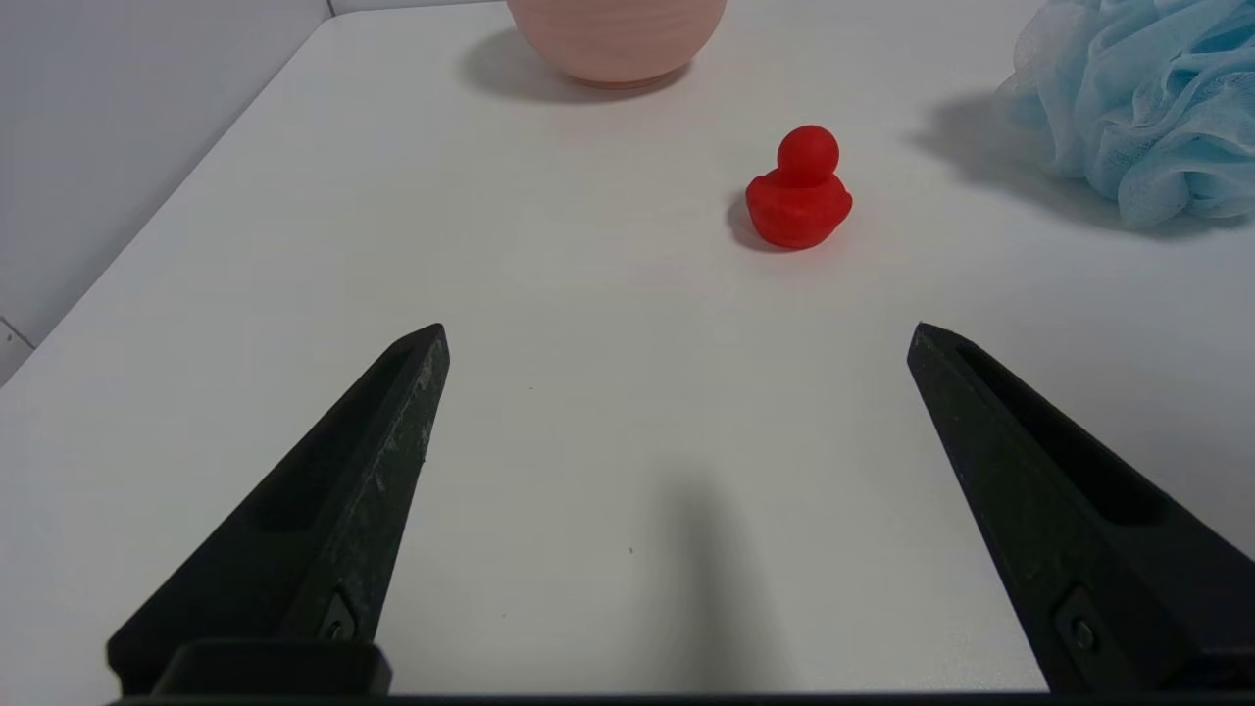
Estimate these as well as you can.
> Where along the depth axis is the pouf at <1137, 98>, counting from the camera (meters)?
0.25 meters
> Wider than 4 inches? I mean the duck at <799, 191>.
No
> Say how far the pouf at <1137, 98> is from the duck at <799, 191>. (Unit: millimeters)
138 millimeters
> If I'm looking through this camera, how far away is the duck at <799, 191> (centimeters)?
26 centimeters
